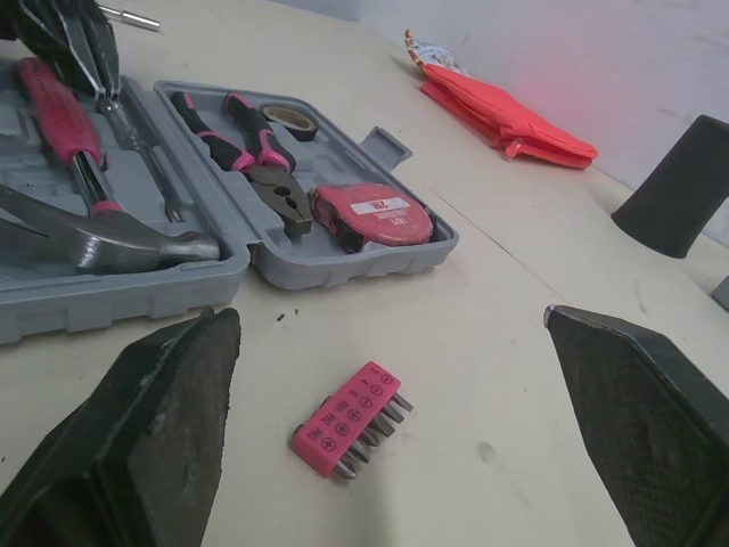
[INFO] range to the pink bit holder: 15 cm.
